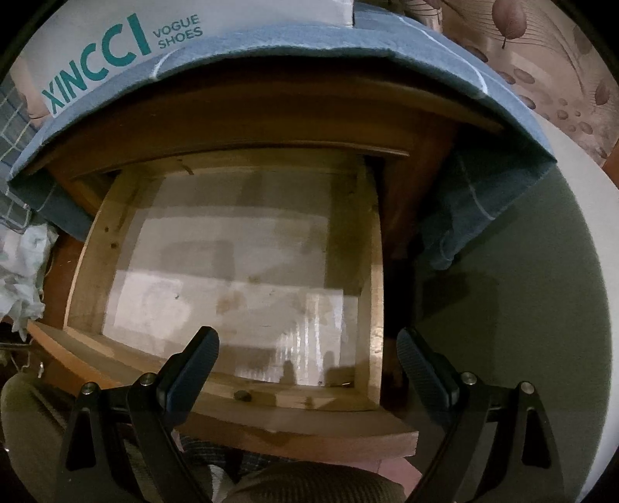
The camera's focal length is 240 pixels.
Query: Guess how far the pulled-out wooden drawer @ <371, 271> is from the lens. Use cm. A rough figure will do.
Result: 19 centimeters.
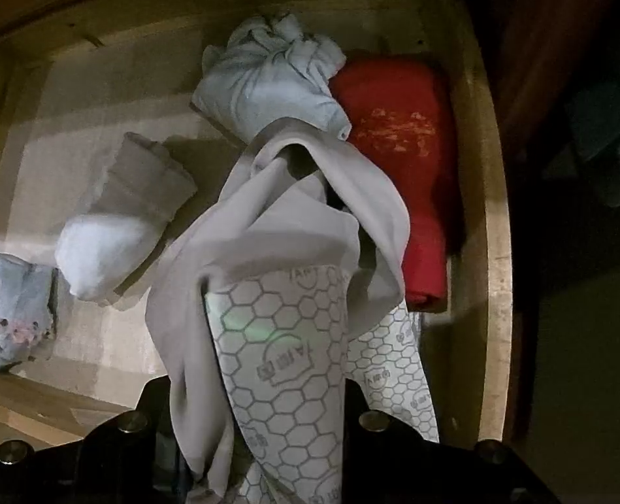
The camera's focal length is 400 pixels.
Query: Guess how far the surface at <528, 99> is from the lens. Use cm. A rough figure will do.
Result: 16 centimeters.
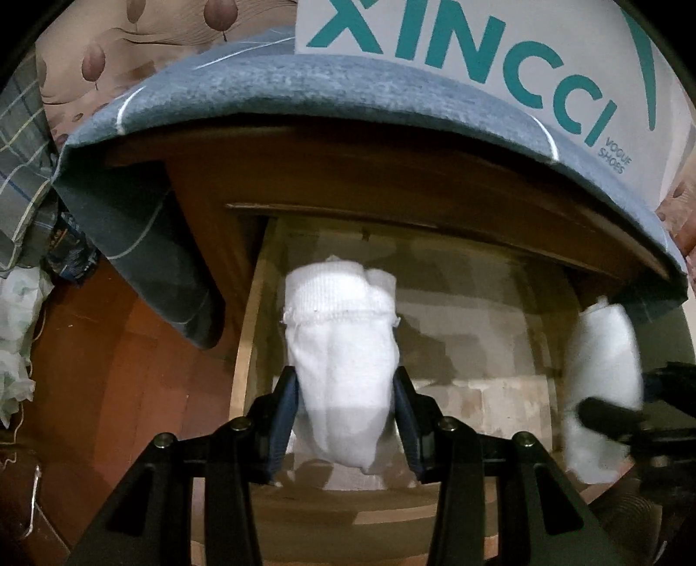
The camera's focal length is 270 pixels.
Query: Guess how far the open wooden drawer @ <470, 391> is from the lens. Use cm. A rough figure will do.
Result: 25 centimeters.
